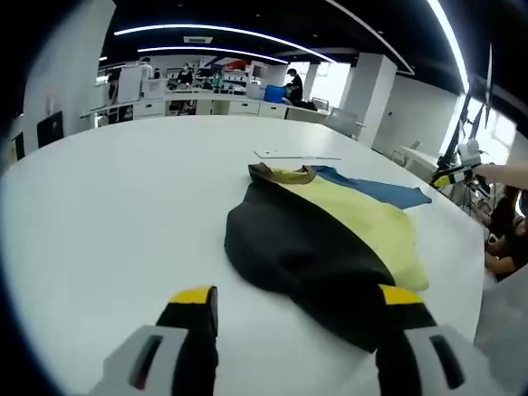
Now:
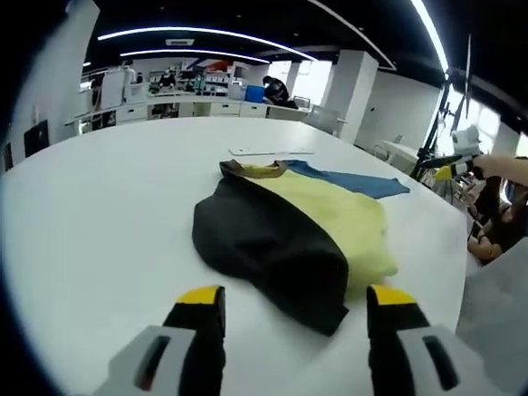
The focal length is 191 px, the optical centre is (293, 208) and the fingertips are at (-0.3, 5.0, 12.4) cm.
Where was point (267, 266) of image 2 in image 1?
[303, 280]
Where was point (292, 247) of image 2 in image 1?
[331, 261]
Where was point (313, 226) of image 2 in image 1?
[353, 238]
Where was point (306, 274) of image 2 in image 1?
[351, 290]
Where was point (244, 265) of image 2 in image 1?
[282, 279]
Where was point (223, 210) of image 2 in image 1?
[256, 218]
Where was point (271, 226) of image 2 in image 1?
[306, 237]
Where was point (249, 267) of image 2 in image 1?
[287, 282]
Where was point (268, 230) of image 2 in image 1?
[304, 241]
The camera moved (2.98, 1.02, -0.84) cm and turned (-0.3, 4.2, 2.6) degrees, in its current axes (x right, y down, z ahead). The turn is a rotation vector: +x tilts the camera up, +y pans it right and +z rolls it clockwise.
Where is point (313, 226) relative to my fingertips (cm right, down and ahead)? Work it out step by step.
Match in image 1: (353, 238)
Lens distortion: too large to triangulate
Depth by eye ≈ 17.9 cm
Right of the camera = (x - centre x) × depth / focal length = (313 - 293) × 17.9 / 191 = 1.9 cm
Down from the camera = (y - centre y) × depth / focal length = (226 - 208) × 17.9 / 191 = 1.7 cm
Offset = (right, down, depth) - fingertips = (1.9, 1.7, 17.9) - (-0.3, 5.0, 12.4) = (2.2, -3.3, 5.5) cm
Between the fingers? no
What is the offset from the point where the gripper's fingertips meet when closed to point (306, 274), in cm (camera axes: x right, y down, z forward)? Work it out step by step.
Match in image 1: (351, 290)
Lens distortion: too large to triangulate
Depth by eye ≈ 15.7 cm
Right of the camera ≈ 1.1 cm
Down from the camera ≈ 5.6 cm
Offset = (right, down, depth) - fingertips = (1.1, 5.6, 15.7) - (-0.3, 5.0, 12.4) = (1.4, 0.6, 3.3) cm
Between the fingers? no
